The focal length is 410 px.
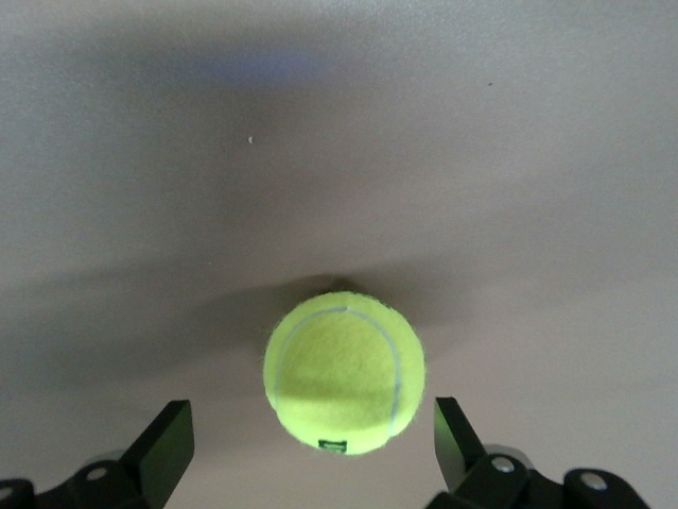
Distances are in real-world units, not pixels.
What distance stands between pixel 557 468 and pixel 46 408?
0.31m

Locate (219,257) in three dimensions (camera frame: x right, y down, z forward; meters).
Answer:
(-0.051, 0.001, 0.174)

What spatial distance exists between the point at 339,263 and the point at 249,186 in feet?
0.16

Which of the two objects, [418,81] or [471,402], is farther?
[471,402]

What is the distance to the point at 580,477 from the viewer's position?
97 mm

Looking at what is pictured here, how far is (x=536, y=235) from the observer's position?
180 millimetres

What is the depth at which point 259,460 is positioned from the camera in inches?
9.53

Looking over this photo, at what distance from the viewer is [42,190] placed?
15.6 centimetres

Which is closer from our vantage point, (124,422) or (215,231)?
(215,231)

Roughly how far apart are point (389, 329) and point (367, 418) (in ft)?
0.11

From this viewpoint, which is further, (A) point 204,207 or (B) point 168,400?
(B) point 168,400

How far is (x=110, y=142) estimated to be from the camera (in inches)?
5.86

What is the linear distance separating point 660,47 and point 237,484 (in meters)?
0.30

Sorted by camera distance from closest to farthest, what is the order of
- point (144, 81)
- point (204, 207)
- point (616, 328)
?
point (144, 81), point (204, 207), point (616, 328)

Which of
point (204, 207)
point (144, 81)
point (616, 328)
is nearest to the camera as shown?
point (144, 81)

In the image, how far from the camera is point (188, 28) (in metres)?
0.13

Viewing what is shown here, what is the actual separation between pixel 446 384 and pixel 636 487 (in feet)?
0.62

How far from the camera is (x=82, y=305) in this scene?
0.18m

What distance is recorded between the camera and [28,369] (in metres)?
0.20

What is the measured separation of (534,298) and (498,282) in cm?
2.2

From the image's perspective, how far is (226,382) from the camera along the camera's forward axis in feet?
0.68

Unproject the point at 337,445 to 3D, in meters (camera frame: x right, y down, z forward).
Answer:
(0.000, 0.067, 0.143)

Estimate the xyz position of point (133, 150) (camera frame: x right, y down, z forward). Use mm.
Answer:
(-76, -38, 151)
